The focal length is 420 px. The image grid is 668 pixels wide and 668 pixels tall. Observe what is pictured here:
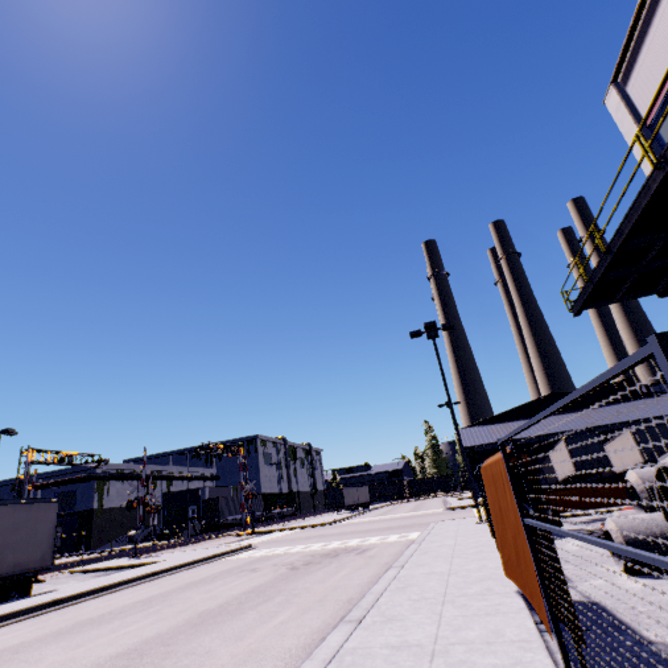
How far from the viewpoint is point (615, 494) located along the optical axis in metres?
19.9

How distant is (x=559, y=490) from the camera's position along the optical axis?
20568 mm

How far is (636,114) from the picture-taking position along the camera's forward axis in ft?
51.4

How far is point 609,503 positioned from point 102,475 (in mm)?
57381

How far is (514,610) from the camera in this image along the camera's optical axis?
21.6ft

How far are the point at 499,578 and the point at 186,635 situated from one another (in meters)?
6.33

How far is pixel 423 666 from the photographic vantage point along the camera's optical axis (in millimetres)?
4951

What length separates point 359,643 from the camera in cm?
595

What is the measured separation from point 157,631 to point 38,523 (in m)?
12.4

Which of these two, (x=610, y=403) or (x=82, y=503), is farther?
(x=82, y=503)

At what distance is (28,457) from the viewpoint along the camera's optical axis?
1288 inches

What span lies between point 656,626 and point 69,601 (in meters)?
16.7

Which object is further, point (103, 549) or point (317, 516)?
point (317, 516)

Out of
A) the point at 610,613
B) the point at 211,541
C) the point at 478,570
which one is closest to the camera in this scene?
the point at 610,613

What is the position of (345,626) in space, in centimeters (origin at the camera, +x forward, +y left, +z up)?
(673, -14, -450)

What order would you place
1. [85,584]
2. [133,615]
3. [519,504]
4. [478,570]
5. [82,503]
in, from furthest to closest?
[82,503] → [85,584] → [133,615] → [478,570] → [519,504]

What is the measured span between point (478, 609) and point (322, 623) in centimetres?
303

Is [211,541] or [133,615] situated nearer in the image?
[133,615]

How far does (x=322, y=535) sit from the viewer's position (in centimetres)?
3029

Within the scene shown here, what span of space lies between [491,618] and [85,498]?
63.7m

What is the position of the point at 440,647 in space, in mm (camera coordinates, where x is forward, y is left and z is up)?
(5449, -1283, -3852)

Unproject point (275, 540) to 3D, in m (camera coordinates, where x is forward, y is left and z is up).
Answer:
(31.37, 4.45, -15.07)

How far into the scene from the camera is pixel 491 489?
7.39 m
